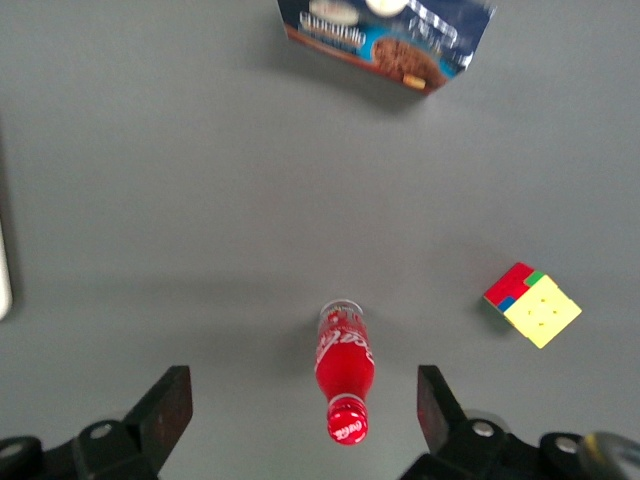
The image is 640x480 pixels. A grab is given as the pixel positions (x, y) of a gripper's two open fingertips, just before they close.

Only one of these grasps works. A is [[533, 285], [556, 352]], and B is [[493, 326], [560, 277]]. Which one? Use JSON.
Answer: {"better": "B", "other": "finger_hits_object"}

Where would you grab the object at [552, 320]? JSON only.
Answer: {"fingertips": [[494, 327], [559, 277]]}

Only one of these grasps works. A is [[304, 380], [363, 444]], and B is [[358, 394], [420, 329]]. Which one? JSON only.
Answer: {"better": "A", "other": "finger_hits_object"}

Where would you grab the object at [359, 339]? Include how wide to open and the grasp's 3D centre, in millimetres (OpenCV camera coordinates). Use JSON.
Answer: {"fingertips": [[312, 395], [377, 388]], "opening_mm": 50, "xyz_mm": [15, 117, 296]}

